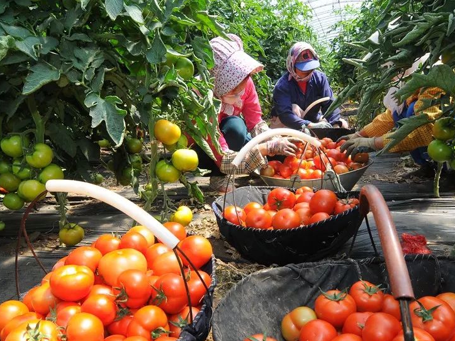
Give your best guess for how wide the pink floral hat is. No need to be exact. About 0.3 metres.
Between the pink floral hat and the black basket seen at (288, 238), which is nearer the lens? The black basket.
